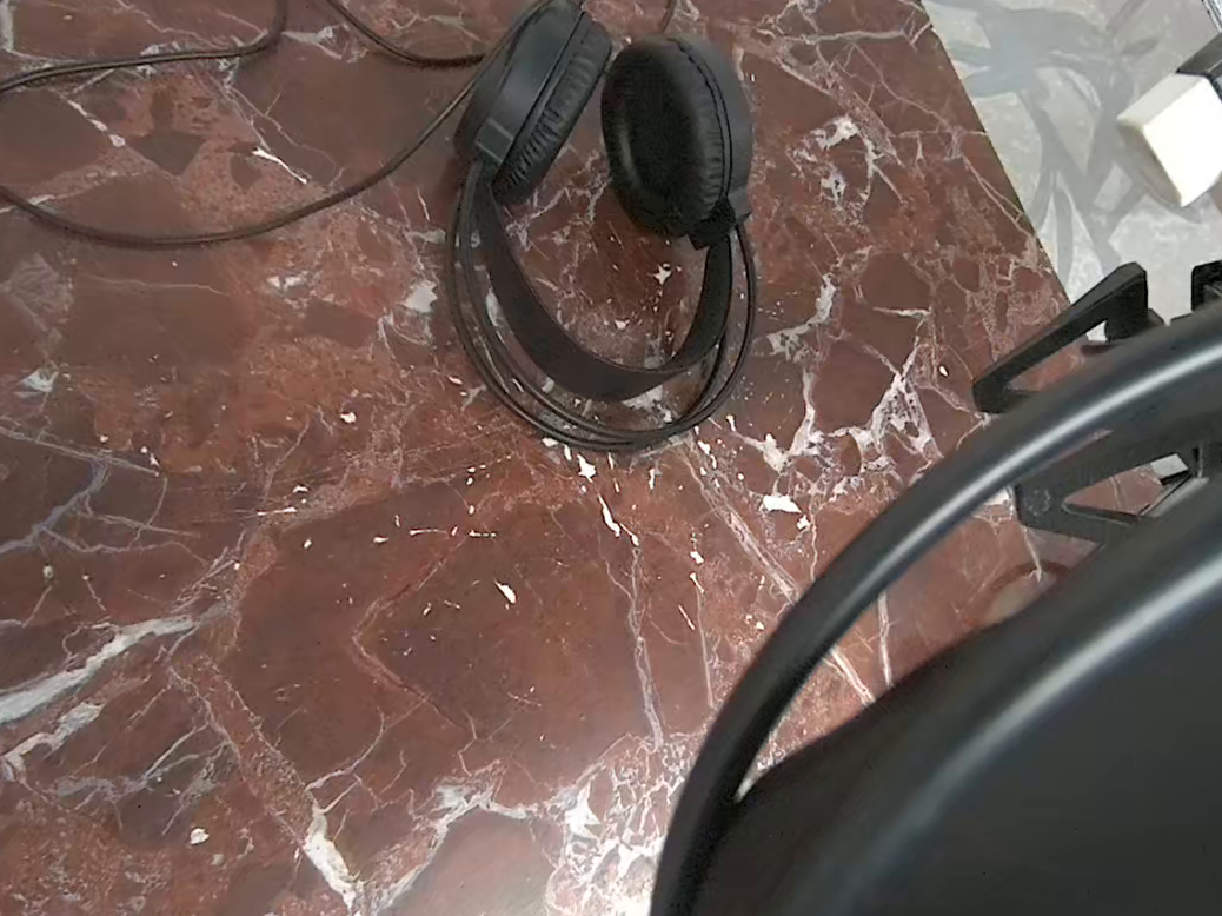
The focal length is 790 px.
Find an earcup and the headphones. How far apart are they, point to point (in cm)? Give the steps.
Earcup: at (559, 107), depth ≈ 39.8 cm
Headphones: at (677, 113), depth ≈ 43.6 cm
Difference across the image ≈ 6.2 cm
Depth difference = 43.6 − 39.8 = 3.8 cm
Distance = √(difference across the image² + depth difference²) = √(6.2² + 3.8²) = 7.3 cm
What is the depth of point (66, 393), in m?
0.346
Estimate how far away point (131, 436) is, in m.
0.354
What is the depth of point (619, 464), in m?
0.466
